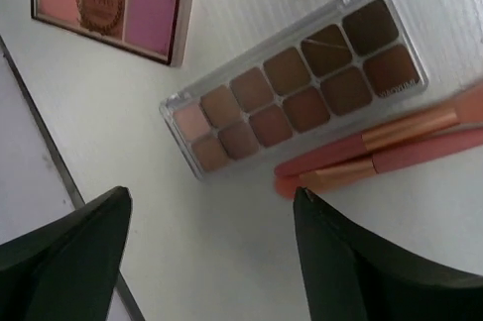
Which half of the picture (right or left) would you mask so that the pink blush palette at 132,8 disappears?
left
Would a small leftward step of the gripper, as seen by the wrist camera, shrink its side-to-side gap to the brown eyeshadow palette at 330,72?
no
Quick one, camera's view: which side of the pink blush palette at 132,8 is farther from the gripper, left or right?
left
